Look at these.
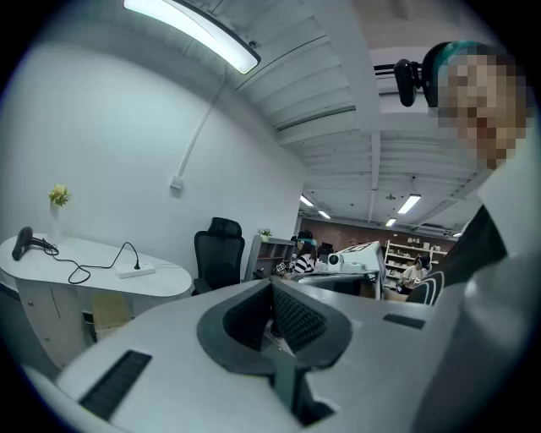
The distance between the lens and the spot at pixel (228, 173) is 127 cm.
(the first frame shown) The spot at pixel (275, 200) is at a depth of 187 cm.
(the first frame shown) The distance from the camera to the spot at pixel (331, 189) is 321 cm.
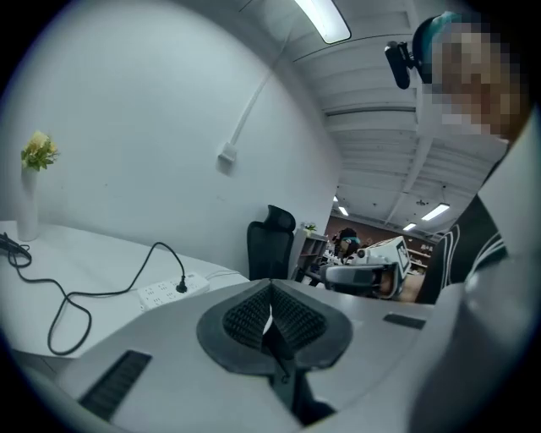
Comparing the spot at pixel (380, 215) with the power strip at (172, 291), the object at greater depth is the spot at pixel (380, 215).
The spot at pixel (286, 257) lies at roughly 108 cm from the camera.
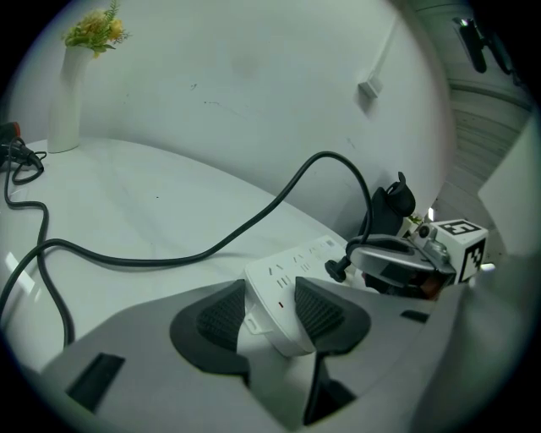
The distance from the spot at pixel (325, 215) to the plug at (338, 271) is 53 cm.
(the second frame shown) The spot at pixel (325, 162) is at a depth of 164 cm.
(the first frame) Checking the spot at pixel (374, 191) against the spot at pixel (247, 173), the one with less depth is the spot at pixel (247, 173).
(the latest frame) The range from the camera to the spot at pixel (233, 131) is 34 cm.
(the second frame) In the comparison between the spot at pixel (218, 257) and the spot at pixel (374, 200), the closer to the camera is the spot at pixel (218, 257).
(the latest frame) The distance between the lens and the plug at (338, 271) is 13 cm.
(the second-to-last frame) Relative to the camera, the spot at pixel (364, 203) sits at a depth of 369 cm.
